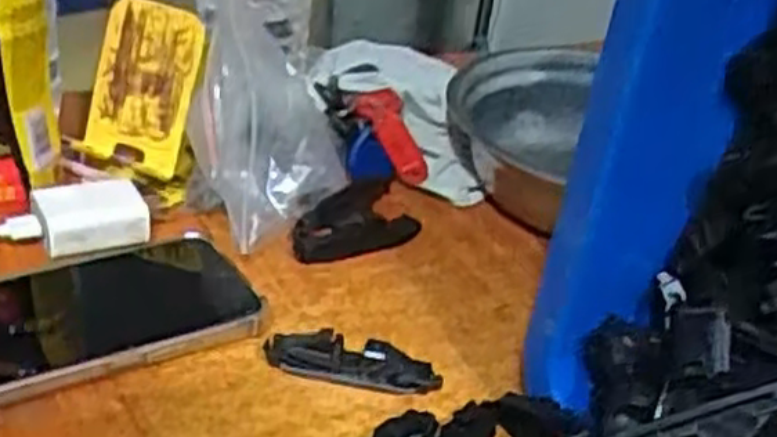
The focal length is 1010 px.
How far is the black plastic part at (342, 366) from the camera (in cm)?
46.3
